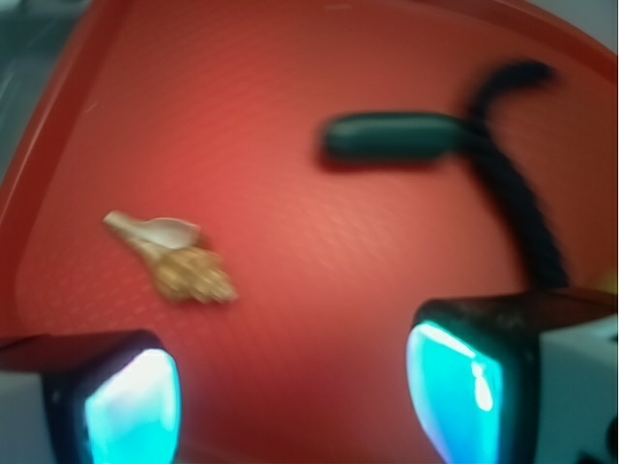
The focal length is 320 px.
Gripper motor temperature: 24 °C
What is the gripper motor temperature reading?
The gripper motor temperature is 24 °C.
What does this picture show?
It shows a robot gripper's two glowing fingertips over a red tray holding a seashell and a dark green object with a dark, cord-like piece.
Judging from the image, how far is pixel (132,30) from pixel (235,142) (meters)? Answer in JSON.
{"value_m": 0.100}
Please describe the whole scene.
A tan, spiral seashell lies on the left side of a red tray, and a dark green, rounded object with a dark, rope-like piece attached lies toward the upper right. Two gripper fingers with glowing blue-cyan pads reach in from the bottom corners. The picture is somewhat blurry.
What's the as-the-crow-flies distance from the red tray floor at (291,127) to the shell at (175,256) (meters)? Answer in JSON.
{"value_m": 0.091}
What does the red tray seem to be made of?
Textured plastic
